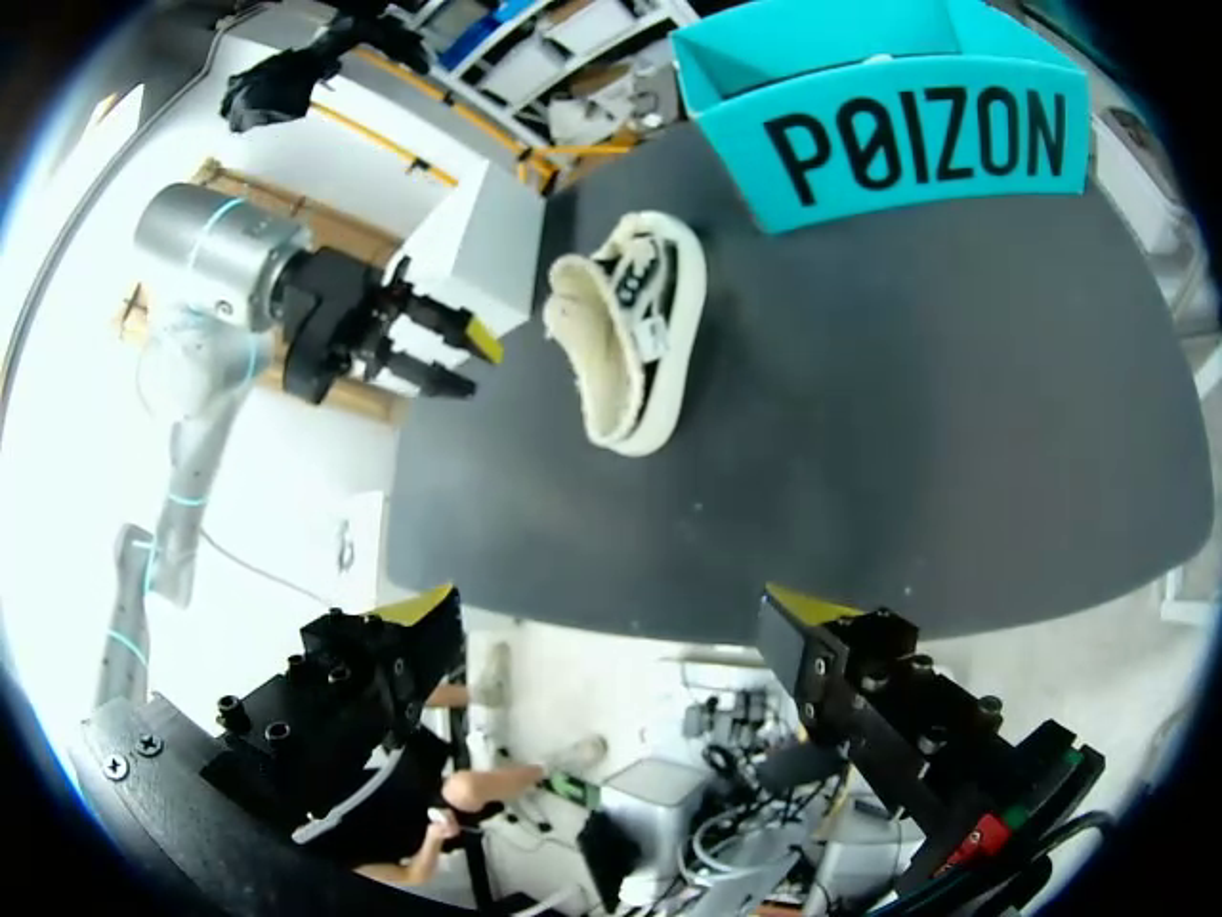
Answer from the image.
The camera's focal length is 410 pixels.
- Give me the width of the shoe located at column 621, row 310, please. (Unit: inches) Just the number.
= 5.6
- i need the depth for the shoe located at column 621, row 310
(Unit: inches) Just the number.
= 12.0
